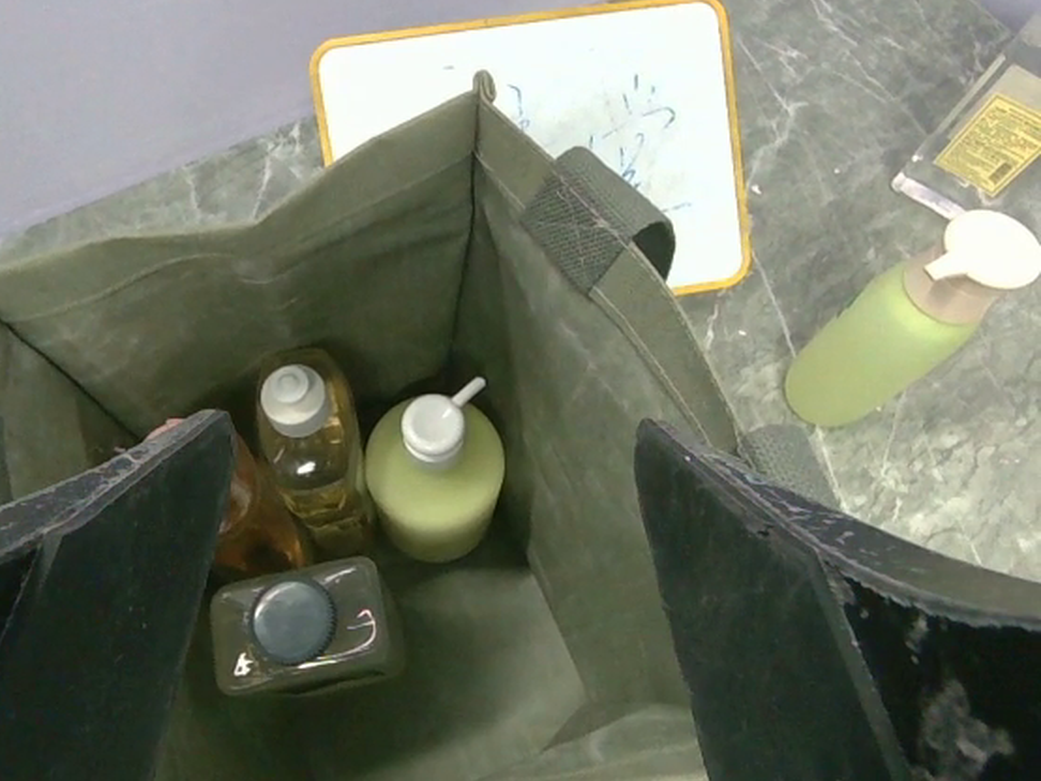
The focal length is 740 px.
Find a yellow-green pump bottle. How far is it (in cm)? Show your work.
Position in the image: (437, 481)
Endpoints: (372, 498), (505, 456)
Apparent span = √((505 - 372)² + (498 - 456)²) = 139 px
True span ≈ 7.4 cm
Depth = focal length · true span / apparent span = 740 · 7.4 / 139 = 39.4 cm
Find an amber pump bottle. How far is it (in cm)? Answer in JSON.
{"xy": [257, 528], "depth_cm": 34.8}
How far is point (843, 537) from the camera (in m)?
0.09
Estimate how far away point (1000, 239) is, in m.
0.38
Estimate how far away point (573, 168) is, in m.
0.25
